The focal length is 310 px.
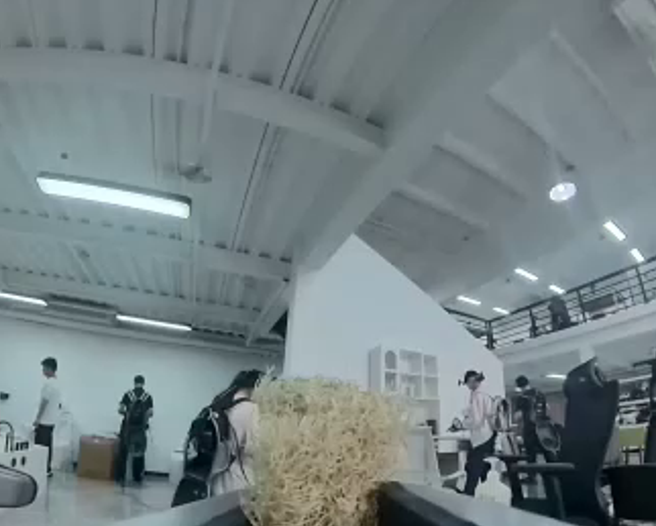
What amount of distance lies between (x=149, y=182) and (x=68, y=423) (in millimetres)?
4715

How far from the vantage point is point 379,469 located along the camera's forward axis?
8.4 centimetres

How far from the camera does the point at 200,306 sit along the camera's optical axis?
4546mm

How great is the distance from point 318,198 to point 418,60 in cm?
130.1

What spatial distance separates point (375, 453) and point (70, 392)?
21.194 ft

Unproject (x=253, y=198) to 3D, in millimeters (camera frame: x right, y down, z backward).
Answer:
(-608, -538, -2550)

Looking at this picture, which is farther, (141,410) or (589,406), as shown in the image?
(141,410)

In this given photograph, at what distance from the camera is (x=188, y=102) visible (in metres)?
1.764

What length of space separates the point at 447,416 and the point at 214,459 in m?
3.285

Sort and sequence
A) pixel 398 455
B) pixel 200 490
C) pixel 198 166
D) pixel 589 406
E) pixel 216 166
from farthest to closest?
pixel 216 166 > pixel 198 166 > pixel 200 490 > pixel 589 406 > pixel 398 455

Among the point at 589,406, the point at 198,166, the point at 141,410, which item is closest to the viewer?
the point at 589,406

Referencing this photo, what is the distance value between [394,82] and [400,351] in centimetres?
313.0

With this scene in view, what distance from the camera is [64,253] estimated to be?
3.312 meters

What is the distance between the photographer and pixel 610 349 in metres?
4.157

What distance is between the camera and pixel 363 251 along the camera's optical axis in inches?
180.23

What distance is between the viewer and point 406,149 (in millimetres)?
1742

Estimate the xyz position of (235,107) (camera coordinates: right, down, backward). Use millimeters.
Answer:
(-500, -867, -1638)

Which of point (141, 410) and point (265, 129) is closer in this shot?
point (265, 129)

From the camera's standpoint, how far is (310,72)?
5.310ft

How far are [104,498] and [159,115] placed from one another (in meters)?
4.302

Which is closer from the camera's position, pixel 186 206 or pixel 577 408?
pixel 577 408

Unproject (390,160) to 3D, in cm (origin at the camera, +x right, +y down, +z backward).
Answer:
(36.1, -61.7, -182.1)

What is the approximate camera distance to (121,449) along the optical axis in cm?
372.1
